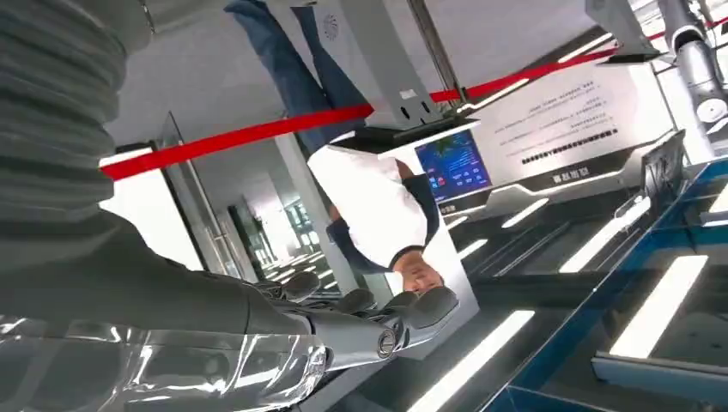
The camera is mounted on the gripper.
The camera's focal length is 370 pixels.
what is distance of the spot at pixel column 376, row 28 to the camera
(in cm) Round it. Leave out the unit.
134
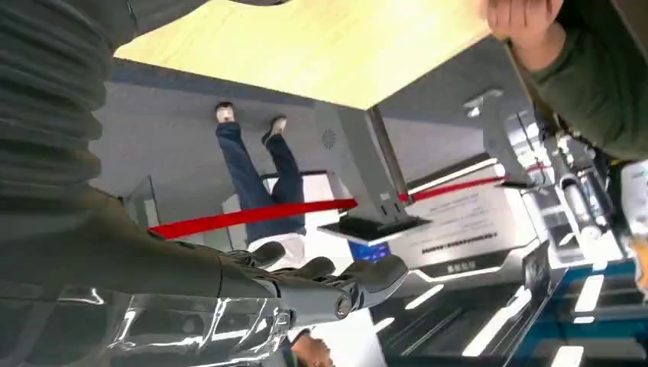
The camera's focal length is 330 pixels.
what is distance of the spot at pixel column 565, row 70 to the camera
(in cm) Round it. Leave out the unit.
67
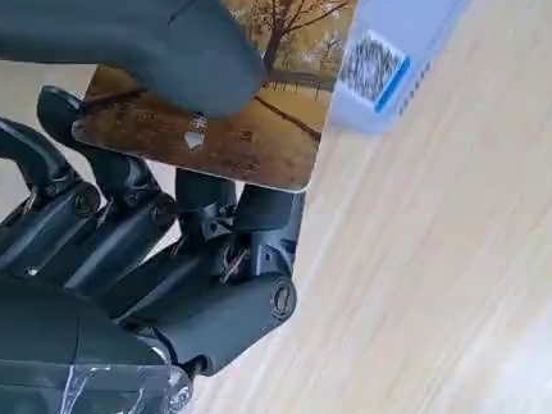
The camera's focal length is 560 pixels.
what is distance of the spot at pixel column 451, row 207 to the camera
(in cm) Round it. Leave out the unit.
27
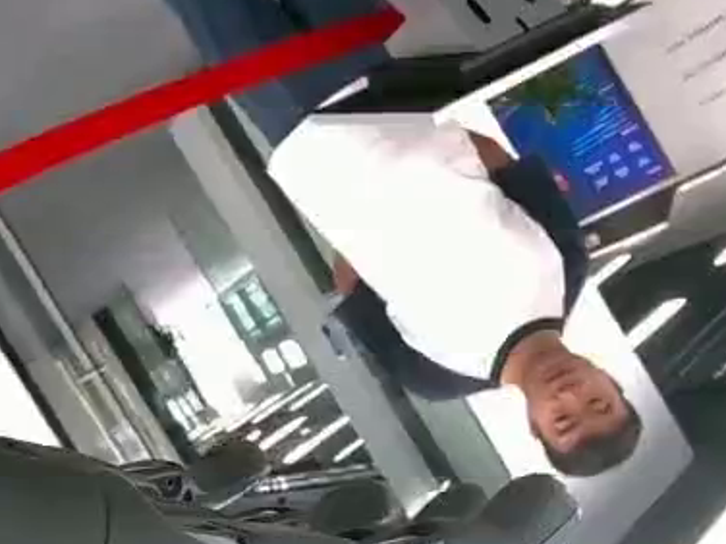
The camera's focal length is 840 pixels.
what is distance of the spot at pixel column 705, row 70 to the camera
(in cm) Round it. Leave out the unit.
585
